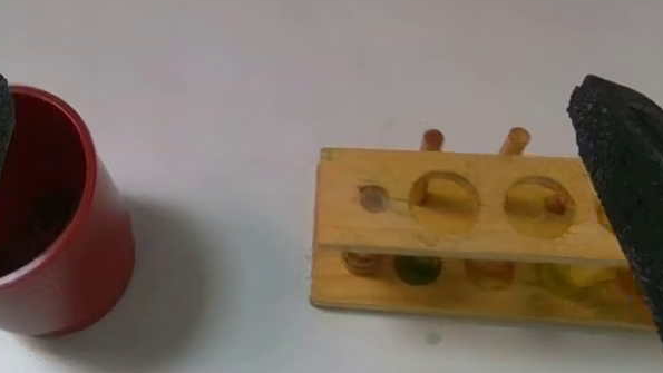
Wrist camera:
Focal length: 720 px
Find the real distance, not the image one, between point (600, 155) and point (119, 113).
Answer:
~29.0 centimetres
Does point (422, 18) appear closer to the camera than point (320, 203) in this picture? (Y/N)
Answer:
N
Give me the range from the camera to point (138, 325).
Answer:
About 31.8 centimetres from the camera.
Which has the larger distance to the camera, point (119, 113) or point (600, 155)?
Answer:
Point (119, 113) is farther.
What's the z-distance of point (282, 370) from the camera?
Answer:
Somewhere near 31.3 centimetres.
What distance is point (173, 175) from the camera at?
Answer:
34.9 centimetres or so.
